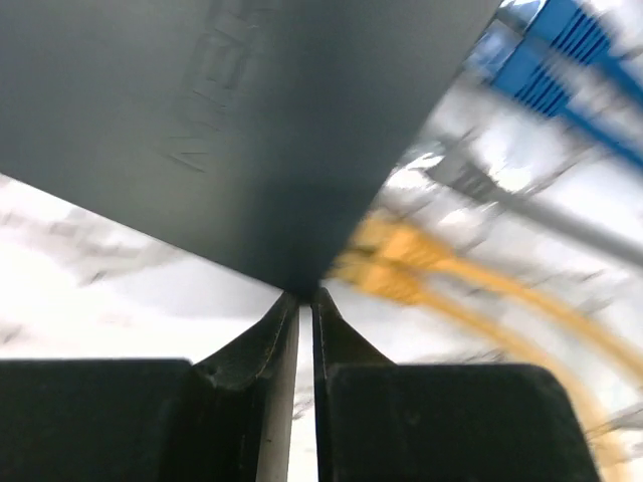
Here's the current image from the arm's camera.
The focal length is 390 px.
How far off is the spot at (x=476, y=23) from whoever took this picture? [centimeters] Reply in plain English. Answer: The picture puts the spot at (x=476, y=23) at a depth of 10.2 cm.
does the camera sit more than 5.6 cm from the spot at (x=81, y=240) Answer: yes
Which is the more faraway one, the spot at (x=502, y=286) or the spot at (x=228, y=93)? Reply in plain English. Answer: As for the spot at (x=502, y=286) and the spot at (x=228, y=93), the farther away is the spot at (x=502, y=286).
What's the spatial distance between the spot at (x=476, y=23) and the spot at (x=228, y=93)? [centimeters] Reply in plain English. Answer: distance from the spot at (x=476, y=23) to the spot at (x=228, y=93) is roughly 7.0 cm
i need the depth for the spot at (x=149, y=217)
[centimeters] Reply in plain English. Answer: From the viewpoint of this photo, the spot at (x=149, y=217) is 13.1 cm away.
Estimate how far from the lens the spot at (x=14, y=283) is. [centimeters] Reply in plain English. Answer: From where the picture was taken, the spot at (x=14, y=283) is about 14.5 cm away.
